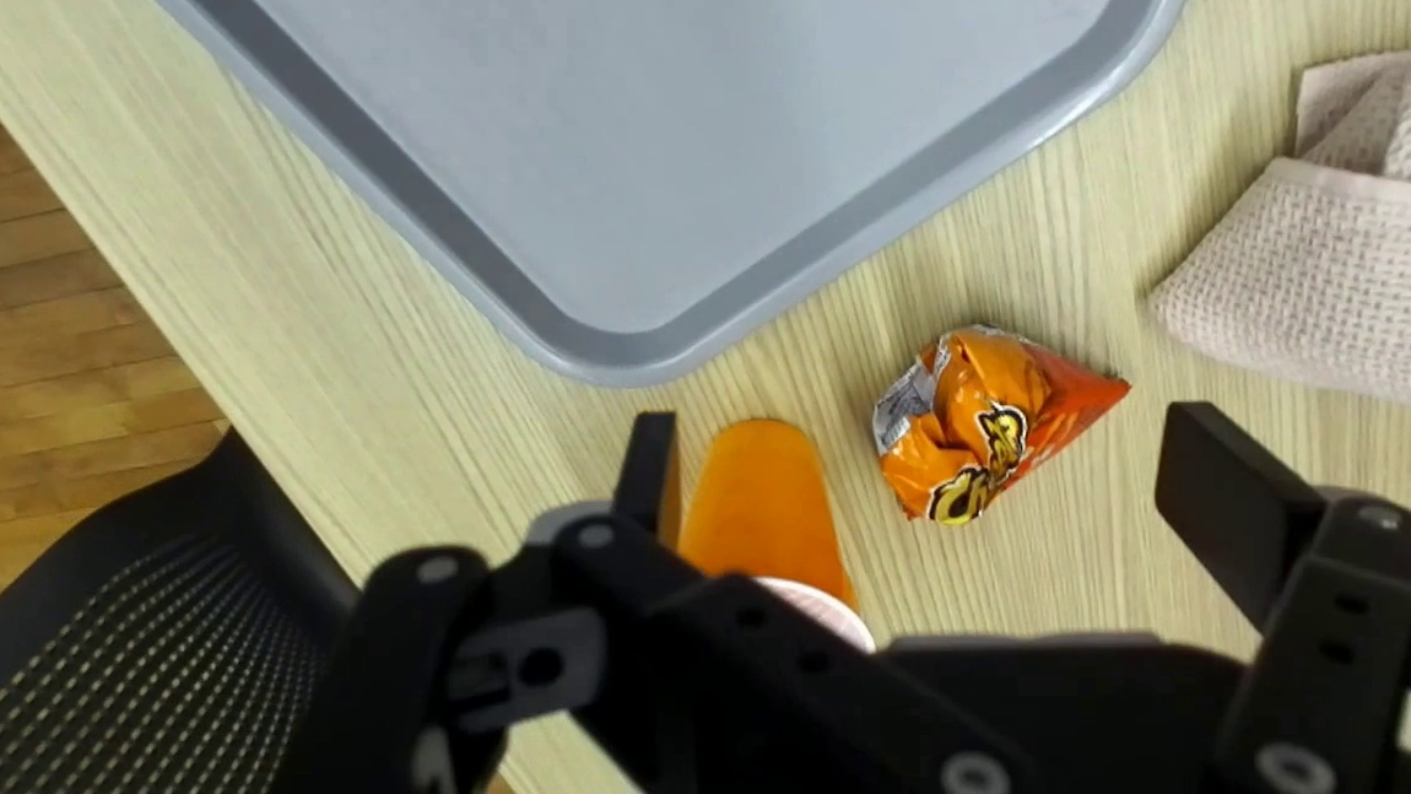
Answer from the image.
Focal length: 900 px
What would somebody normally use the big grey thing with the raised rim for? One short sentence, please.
It is a tray, normally used for carrying food, drinks or other items.

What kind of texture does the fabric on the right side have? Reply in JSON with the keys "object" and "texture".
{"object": "cloth", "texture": "waffle weave"}

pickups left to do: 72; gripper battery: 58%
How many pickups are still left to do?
72 pickups

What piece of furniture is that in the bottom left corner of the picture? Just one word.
Chair

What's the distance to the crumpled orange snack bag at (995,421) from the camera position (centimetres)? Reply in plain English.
It's about 35.8 cm away.

